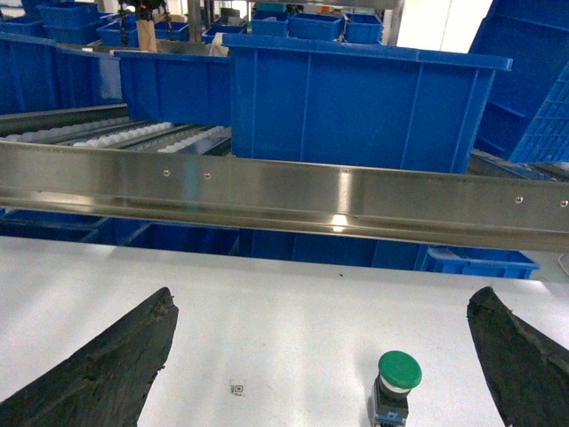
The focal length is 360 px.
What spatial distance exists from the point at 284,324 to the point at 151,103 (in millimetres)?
739

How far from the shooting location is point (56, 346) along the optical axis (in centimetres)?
41.2

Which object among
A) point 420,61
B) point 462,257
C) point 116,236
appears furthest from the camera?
point 116,236

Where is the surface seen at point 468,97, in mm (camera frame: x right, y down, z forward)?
(220, -155, 442)

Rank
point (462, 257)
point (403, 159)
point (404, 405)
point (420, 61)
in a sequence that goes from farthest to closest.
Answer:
point (462, 257)
point (403, 159)
point (420, 61)
point (404, 405)

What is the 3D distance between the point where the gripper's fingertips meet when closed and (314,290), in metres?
0.420

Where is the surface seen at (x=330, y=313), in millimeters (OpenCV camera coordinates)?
(52, 124, 478)

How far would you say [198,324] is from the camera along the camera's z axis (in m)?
0.450

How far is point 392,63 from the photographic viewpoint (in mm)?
427

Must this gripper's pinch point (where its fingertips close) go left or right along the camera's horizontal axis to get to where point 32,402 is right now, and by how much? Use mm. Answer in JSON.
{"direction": "left", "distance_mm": 53}

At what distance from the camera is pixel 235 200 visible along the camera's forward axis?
1.590ft

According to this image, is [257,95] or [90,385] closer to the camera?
[90,385]

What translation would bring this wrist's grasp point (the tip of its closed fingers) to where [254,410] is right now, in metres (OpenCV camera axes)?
(-0.045, 0.167, 0.255)

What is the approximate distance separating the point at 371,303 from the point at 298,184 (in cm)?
19.6

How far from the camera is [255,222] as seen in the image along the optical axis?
1.632ft

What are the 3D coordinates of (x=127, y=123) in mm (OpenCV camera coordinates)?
(-447, -269, 971)

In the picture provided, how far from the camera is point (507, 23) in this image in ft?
2.185

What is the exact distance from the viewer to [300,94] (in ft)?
1.467

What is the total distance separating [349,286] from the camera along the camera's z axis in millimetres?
528

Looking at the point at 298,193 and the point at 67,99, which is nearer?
the point at 298,193

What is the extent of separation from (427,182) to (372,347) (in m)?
0.219

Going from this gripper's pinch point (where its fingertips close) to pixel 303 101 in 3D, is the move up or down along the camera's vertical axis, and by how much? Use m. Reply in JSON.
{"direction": "up", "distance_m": 0.174}

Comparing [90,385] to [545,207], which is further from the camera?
[545,207]

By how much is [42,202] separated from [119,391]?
55.4 centimetres

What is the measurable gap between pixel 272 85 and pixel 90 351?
42.1 cm

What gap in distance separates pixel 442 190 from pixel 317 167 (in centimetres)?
16.6

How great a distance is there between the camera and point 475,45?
73.0cm
